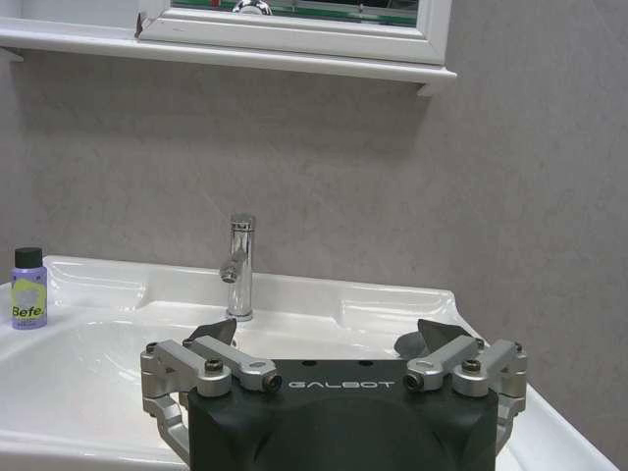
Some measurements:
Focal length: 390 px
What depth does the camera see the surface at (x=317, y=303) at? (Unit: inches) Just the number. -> 29.2
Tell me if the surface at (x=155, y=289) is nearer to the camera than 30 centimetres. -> No.
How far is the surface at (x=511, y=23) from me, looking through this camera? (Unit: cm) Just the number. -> 68.4
